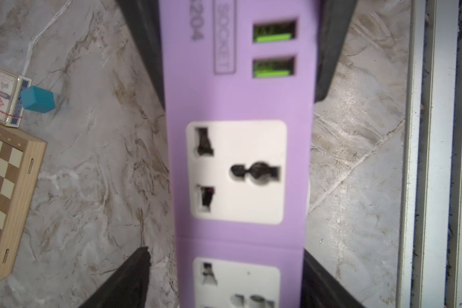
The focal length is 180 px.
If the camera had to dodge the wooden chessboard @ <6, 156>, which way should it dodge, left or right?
right
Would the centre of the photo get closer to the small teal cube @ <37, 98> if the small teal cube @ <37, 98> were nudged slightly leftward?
no
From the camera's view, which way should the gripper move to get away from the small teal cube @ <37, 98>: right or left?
right
